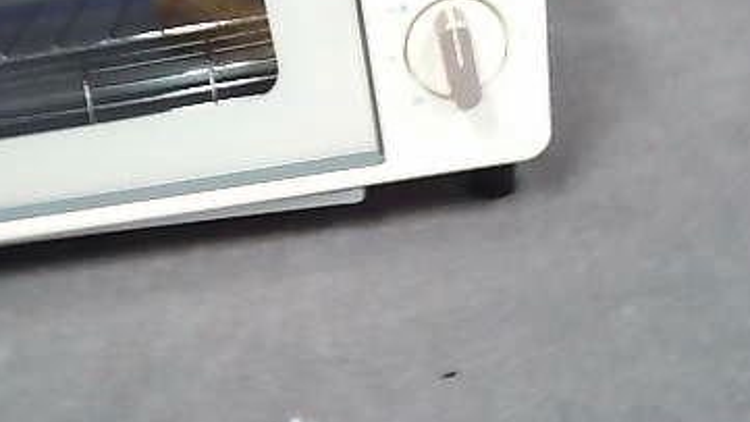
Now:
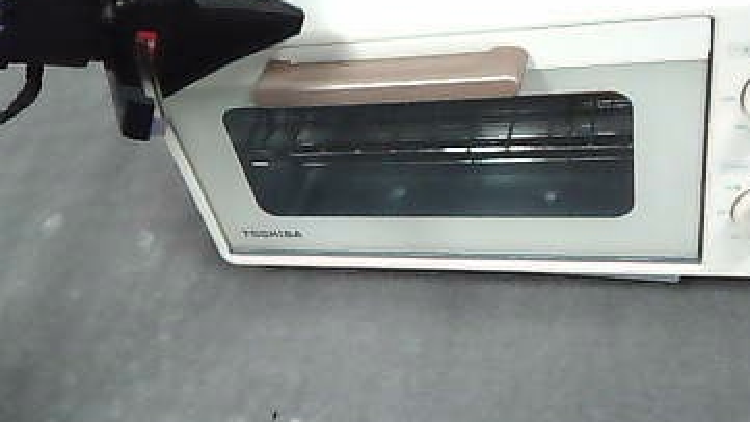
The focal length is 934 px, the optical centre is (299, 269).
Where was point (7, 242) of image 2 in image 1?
out of view
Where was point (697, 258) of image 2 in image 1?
[377, 152]
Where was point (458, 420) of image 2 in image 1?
out of view
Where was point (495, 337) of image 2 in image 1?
[124, 319]
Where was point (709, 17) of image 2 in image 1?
out of view
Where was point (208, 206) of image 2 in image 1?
out of view
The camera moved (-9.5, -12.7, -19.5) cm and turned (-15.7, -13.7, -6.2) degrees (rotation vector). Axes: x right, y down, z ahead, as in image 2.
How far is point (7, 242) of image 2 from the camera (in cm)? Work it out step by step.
In image 1: out of view, so can't triangulate
Depth: about 74.3 cm
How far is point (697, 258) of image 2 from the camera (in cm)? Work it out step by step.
In image 1: (377, 152)
Lens distortion: small
Corrected for the turn = (377, 152) rotated by (15.7, 13.7, 6.2) degrees = (657, -116)
Parallax in y = -116 - 258 = -374 px
Pixels from centre = -116 - 269 = -385 px
Depth = (focal length * move down - pixels from centre * move ahead) / parallax = (934 * (-12.7) - (-385) * (-19.5)) / (-374) = (-11861.8 - 7507.5) / (-374) = -19369.3 / (-374) = 51.8 cm
